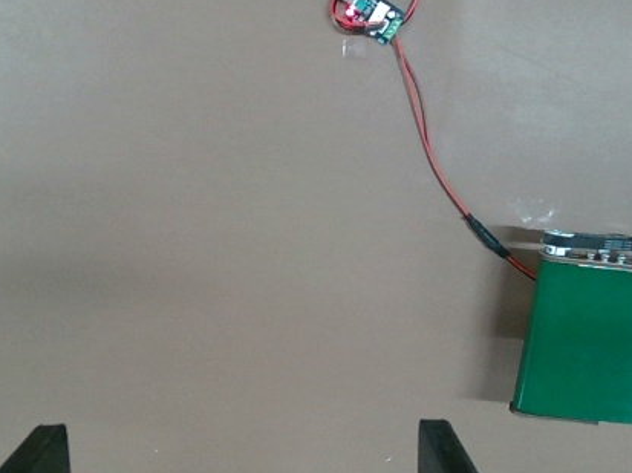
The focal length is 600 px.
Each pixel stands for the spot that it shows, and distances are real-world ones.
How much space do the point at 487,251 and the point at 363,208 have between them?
136 mm

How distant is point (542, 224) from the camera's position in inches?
24.19

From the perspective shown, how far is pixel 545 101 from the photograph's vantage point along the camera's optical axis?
58.9cm

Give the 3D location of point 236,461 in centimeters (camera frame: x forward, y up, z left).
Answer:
(64.8, -24.3, 8.7)

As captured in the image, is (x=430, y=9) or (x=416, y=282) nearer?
(x=430, y=9)

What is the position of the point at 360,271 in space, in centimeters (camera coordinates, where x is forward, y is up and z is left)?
(61.3, -3.5, -4.5)

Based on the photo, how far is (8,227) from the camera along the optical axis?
1.906 ft

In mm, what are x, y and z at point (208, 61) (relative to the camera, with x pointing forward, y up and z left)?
(561, 168, 103)

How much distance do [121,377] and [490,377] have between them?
0.390 meters

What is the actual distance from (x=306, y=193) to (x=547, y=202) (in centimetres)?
24.3

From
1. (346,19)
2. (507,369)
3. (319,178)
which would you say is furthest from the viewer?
(507,369)

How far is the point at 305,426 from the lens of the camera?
0.644 meters

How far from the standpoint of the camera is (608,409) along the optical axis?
580mm

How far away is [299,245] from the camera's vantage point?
1.980ft

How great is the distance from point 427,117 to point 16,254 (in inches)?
17.18

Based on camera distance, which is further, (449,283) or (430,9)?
(449,283)

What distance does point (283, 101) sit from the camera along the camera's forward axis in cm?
57.3

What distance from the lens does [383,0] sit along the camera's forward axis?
21.81 inches

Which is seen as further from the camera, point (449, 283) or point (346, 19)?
point (449, 283)

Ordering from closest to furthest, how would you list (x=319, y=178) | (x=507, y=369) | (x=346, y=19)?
(x=346, y=19) → (x=319, y=178) → (x=507, y=369)

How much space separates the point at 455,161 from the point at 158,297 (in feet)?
1.085

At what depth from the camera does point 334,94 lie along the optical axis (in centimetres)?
57.5
